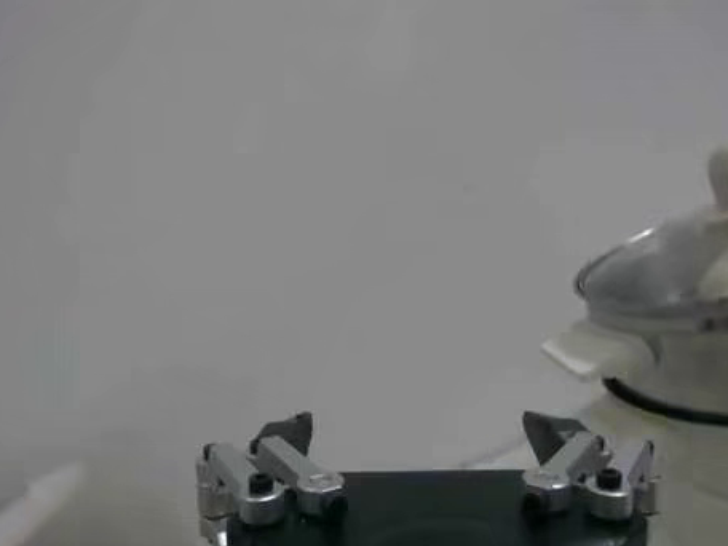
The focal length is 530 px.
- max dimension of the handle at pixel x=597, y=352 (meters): 0.065
